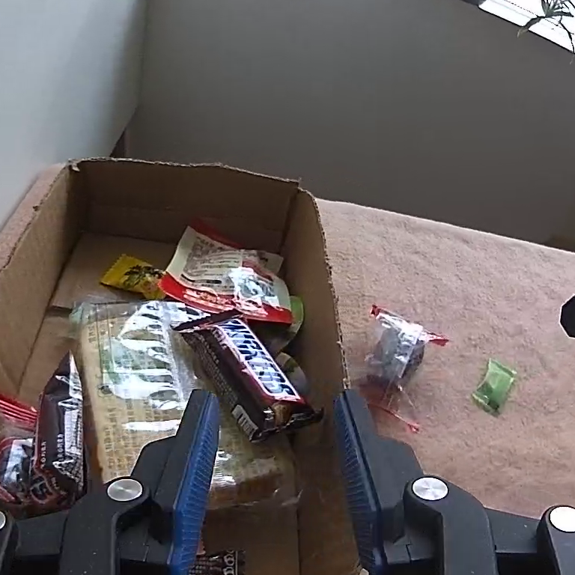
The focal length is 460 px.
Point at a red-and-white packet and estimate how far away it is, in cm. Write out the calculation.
Location: (212, 274)
Endpoints: (174, 256), (290, 303)
Size in the image = √((290 - 174)² + (303 - 256)²) = 125 px
True size ≈ 7.8 cm
Distance from the camera = focal length × true size / size in the image = 460 × 7.8 / 125 = 28.7 cm
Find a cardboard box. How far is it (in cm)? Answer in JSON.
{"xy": [99, 210], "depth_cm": 30.9}
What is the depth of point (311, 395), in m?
0.228
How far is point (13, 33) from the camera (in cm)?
26.5
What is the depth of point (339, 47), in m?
0.703
